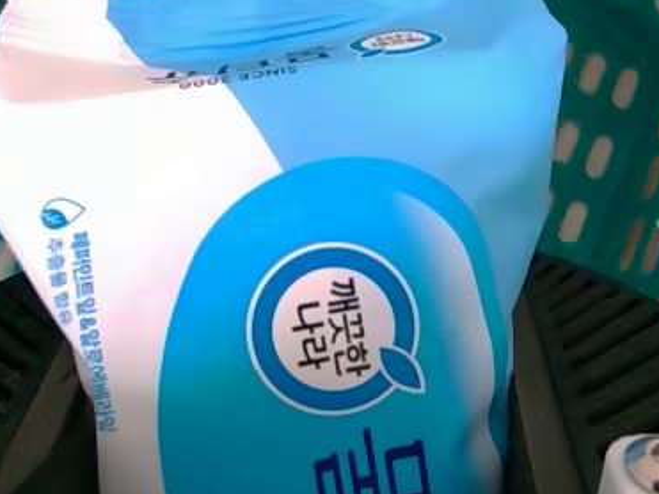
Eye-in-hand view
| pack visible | yes |
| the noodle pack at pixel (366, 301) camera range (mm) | no noodle pack in this image |
